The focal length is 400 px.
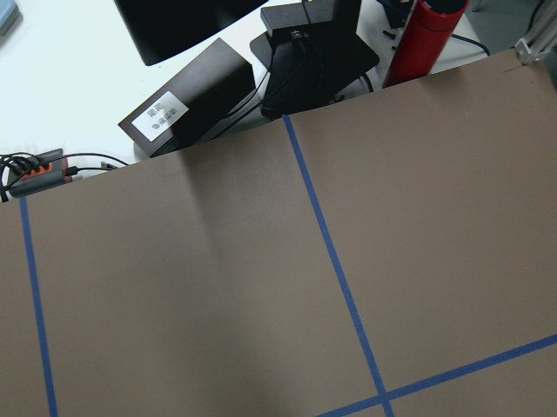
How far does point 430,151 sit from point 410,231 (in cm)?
12.3

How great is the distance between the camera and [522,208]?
552 millimetres

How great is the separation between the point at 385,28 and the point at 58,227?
2.126 ft

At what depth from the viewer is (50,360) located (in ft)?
1.70

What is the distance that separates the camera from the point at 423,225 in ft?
1.80

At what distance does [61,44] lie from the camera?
763 mm

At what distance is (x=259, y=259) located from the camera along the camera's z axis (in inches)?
21.46

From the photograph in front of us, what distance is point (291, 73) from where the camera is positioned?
69.7 cm

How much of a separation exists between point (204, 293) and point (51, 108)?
1.547ft

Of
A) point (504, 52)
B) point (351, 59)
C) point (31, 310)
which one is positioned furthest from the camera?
point (351, 59)

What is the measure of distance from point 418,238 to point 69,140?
60.4 cm

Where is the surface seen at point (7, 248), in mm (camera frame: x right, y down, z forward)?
(-378, 58, 557)

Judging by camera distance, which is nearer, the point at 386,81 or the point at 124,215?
the point at 124,215

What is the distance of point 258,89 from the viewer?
724 mm

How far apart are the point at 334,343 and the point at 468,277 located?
0.20 m

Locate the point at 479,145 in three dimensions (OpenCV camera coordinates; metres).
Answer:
(0.289, -0.089, 0.577)

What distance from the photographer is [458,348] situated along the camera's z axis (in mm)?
509

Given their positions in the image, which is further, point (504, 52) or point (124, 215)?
point (504, 52)

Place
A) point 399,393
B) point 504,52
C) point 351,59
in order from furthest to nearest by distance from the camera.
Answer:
point 351,59
point 504,52
point 399,393

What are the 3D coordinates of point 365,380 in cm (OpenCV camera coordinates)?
(10.9, 21.8, 50.3)

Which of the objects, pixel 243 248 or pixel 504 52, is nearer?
pixel 243 248

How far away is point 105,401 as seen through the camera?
0.51 m

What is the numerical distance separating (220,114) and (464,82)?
39.2 centimetres
